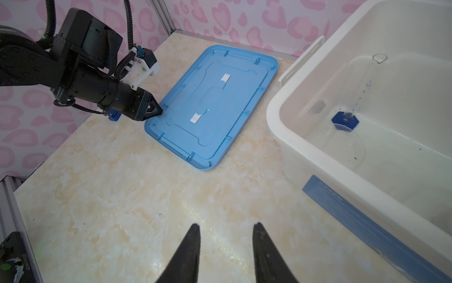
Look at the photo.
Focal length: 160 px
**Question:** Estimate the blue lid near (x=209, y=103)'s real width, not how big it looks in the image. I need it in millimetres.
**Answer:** 339mm

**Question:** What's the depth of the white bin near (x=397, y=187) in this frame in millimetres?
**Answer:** 249mm

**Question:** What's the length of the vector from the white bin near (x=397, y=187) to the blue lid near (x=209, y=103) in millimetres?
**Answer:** 388mm

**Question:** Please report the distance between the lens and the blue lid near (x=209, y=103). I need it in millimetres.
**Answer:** 414mm

